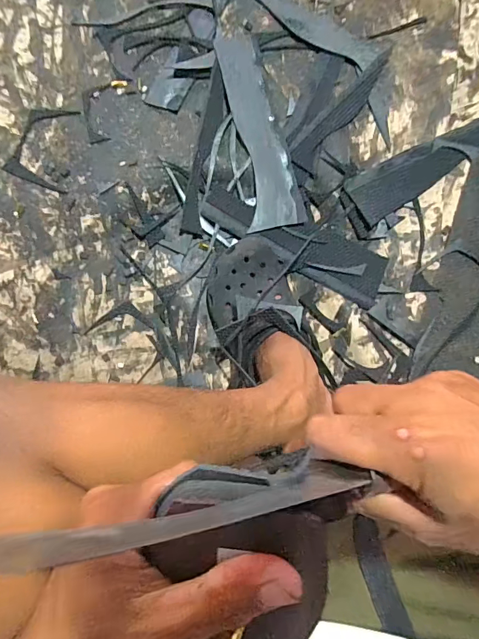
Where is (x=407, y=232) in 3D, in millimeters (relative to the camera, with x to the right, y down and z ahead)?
(228, -118, 557)

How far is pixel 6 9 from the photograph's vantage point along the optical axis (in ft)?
1.828

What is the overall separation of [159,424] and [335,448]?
135 millimetres

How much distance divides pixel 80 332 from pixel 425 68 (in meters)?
0.581

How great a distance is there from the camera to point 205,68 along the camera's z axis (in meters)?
0.550

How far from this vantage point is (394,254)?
0.558 metres

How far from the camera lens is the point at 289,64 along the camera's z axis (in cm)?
55.8

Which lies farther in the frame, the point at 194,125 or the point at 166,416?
the point at 194,125

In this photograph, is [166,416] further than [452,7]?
No

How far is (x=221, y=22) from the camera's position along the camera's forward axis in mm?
555

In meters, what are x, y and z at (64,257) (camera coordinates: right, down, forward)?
(-0.233, -0.083, 0.547)

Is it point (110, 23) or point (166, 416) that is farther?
point (110, 23)

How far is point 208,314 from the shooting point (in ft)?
1.806

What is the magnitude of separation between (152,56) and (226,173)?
19.3 centimetres

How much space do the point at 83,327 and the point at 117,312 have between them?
0.048m

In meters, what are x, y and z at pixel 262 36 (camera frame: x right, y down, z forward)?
(0.031, -0.384, 0.558)

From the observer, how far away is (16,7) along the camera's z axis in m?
0.556

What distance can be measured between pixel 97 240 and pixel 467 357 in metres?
0.520

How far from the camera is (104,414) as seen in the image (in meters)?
0.258

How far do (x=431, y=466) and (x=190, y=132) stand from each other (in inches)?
20.08

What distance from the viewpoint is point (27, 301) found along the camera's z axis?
1.783ft
